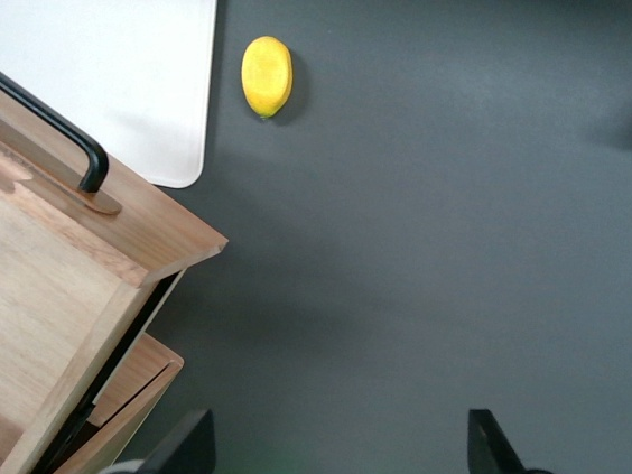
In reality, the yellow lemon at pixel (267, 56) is 0.057 m wide.
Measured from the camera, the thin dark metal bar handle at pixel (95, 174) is 0.292 m away.
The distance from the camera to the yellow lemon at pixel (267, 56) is 0.477 m.
